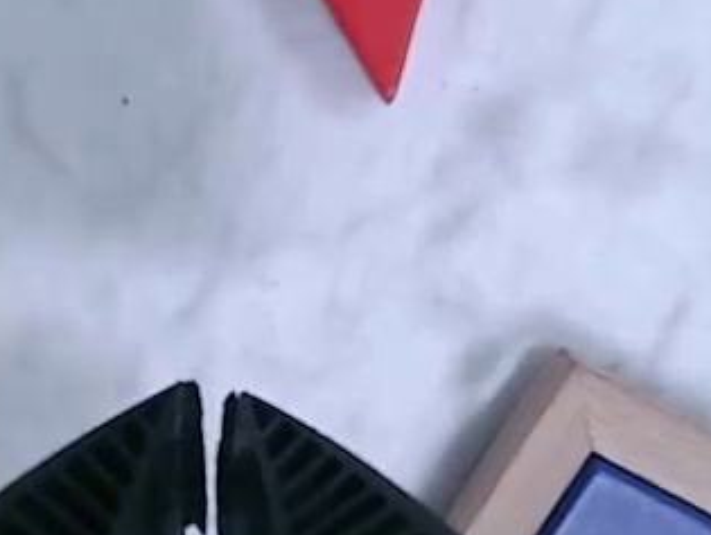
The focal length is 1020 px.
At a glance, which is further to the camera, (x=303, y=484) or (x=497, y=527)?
(x=497, y=527)

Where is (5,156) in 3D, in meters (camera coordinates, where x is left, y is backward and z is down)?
(0.050, -0.142, -0.016)

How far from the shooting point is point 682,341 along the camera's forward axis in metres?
0.16

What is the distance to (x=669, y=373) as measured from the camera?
0.16m

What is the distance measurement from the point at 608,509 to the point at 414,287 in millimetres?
40

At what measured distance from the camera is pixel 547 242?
0.498 ft

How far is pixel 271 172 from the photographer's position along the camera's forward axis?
146 millimetres

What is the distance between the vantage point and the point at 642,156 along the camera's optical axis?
5.89 inches

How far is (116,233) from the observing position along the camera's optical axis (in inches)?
5.77

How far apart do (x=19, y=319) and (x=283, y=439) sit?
5.2cm

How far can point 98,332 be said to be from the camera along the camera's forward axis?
0.493ft

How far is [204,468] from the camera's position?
0.13m

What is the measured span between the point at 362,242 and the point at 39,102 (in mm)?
50

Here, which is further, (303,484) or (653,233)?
(653,233)

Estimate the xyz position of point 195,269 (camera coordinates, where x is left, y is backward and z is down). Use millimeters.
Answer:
(23, -149, 0)

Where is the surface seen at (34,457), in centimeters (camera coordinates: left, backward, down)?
(5.0, -15.5, 3.0)

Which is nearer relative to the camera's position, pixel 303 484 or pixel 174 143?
pixel 303 484

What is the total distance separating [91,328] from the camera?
15.0 centimetres

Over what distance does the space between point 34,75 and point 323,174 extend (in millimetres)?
43
